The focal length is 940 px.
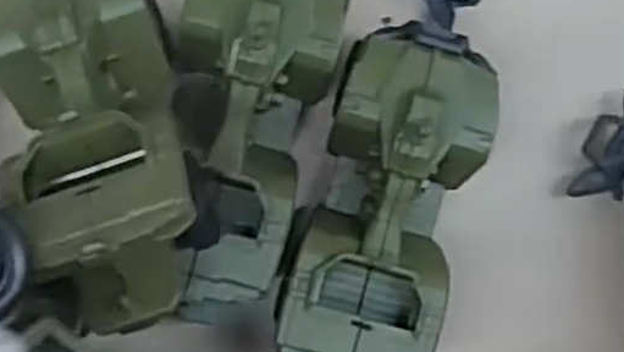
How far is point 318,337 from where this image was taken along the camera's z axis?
0.46 meters

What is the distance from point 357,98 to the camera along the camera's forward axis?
0.46 m

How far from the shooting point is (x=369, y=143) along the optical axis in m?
0.47

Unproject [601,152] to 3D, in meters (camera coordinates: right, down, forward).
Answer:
(0.161, -0.013, 0.512)

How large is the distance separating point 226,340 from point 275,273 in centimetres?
7.3

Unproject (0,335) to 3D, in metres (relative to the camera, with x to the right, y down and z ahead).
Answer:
(-0.098, 0.050, 0.306)

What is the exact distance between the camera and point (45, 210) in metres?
0.39

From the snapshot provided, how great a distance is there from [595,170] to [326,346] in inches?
7.22

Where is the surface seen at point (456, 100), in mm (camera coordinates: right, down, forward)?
(72, -38, 466)

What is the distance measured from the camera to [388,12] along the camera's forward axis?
53.0cm

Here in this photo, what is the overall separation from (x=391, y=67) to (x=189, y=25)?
102 mm

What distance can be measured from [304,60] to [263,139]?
57 mm

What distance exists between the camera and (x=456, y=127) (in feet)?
1.52

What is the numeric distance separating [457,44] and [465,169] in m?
0.06

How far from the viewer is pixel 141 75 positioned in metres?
0.46

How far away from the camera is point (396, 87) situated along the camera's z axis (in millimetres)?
464

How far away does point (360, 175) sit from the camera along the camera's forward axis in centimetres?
50.4

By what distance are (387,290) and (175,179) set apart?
0.15m
